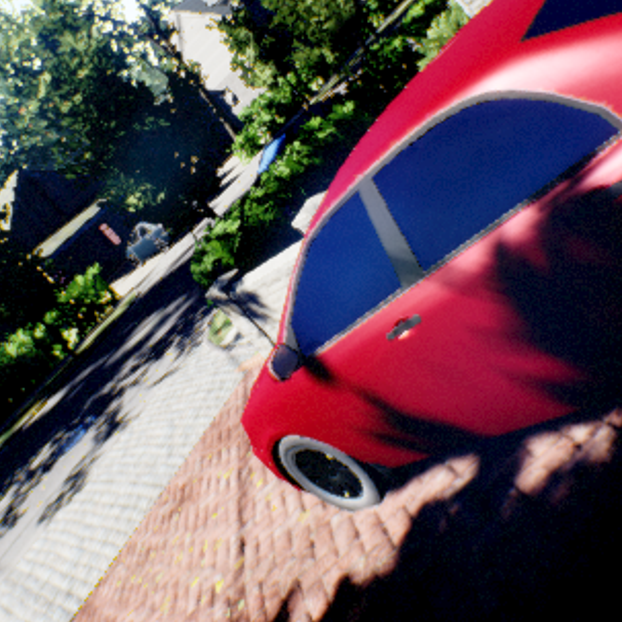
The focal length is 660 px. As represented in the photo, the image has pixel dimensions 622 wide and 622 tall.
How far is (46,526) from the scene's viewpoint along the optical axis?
37.0 feet

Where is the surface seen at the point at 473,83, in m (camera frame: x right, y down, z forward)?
(0.60, -0.85, 2.42)

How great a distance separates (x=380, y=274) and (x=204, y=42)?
5912cm

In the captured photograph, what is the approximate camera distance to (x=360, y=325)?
3.36 meters

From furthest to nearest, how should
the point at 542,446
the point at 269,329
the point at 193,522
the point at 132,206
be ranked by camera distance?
the point at 132,206 → the point at 269,329 → the point at 193,522 → the point at 542,446

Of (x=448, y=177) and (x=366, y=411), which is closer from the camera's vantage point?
(x=448, y=177)

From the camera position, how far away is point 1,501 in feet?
48.3

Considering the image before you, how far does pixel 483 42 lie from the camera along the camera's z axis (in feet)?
8.30

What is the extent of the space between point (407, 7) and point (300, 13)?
2248 centimetres

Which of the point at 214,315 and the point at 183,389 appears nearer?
the point at 183,389

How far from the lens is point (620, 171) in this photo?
2182mm

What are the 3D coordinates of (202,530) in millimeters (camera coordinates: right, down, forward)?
(-1096, 2089, 6794)

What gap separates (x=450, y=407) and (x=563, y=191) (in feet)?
4.41

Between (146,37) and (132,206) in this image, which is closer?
(132,206)

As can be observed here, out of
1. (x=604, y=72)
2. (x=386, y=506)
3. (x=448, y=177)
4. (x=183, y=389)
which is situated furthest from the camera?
(x=183, y=389)

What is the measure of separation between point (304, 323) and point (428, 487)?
119 centimetres

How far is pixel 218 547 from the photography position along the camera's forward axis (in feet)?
20.1

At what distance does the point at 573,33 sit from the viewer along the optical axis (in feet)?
7.03

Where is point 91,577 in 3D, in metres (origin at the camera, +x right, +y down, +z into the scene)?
(-2.79, 3.28, 8.67)

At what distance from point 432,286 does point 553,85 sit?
1.00m

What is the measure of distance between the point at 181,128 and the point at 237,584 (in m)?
9.99

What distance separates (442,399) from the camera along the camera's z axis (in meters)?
3.34

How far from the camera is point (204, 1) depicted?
55193 mm
